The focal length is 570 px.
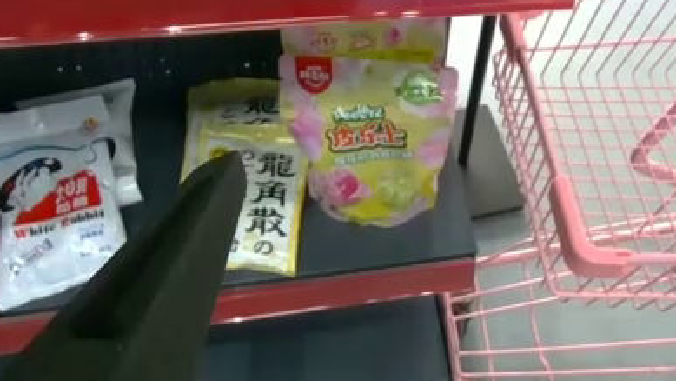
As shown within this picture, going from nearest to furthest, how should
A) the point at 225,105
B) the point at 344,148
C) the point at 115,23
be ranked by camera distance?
1. the point at 115,23
2. the point at 344,148
3. the point at 225,105

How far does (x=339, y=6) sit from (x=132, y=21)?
103 mm

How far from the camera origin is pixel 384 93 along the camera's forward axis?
21.45 inches

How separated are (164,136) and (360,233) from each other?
0.920 feet

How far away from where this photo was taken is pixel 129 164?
707mm

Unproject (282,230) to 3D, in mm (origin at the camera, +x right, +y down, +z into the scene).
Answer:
(-61, 46, 651)

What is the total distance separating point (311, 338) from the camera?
1006 millimetres

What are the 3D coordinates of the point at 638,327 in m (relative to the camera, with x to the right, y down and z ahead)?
(0.600, 0.277, 1.066)

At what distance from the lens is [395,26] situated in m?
0.594

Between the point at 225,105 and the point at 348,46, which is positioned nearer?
the point at 348,46

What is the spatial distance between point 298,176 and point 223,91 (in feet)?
0.564

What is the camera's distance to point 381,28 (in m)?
0.593

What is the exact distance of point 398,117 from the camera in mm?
551

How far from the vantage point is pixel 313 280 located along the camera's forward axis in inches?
25.22

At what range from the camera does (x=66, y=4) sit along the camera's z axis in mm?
294

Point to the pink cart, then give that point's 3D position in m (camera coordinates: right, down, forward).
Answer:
(570, 233), at (0.177, 0.034, 0.414)

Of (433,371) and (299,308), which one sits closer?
(299,308)

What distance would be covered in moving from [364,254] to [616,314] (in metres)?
0.713
